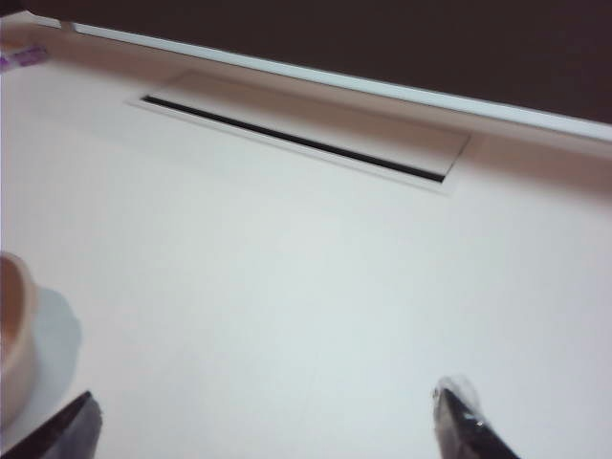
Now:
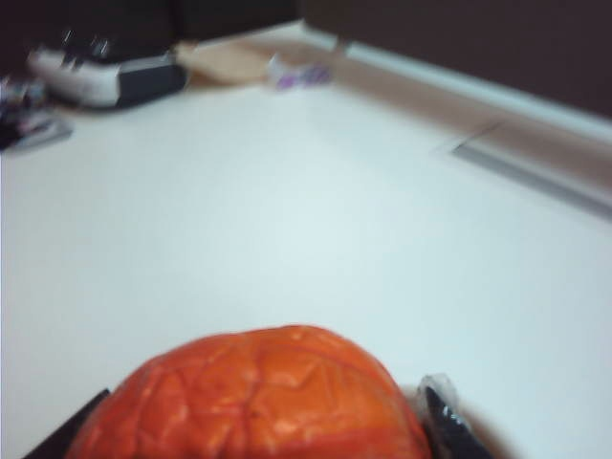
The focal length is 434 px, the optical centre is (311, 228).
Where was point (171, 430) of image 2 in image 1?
out of view
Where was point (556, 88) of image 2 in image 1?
[221, 36]
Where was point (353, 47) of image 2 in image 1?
[76, 24]
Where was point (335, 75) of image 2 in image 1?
[52, 52]
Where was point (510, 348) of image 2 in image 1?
[127, 227]
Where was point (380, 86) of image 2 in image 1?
[96, 56]
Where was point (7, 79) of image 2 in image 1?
out of view
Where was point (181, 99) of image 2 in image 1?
out of view
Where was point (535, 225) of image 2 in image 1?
[186, 142]
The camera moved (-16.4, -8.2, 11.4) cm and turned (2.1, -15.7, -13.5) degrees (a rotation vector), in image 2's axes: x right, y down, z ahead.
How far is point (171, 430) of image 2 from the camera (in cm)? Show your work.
Same point in image 1: out of view, so can't triangulate
Depth: about 7.5 cm
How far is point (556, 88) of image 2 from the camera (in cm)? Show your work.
Same point in image 1: (221, 36)
Lens distortion: small
With the camera's turn undone = (221, 36) rotated by (-2.1, 15.7, 13.5) degrees = (385, 54)
Disparity in x = 385 - 556 = -171 px
Pixels from centre = 385 - 311 = 74 px
Depth = (focal length * move right - pixels from centre * move ahead) / disparity = (434 * (-16.4) - 74 * 11.4) / (-171) = (-7117.6 - 843.6) / (-171) = -7961.2 / (-171) = 46.6 cm
